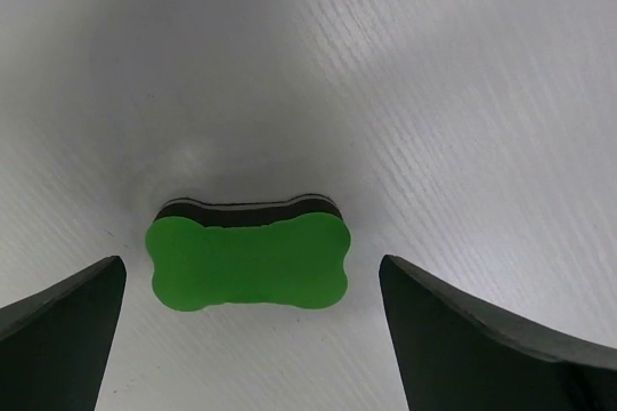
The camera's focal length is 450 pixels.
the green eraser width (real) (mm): 37
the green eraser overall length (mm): 71
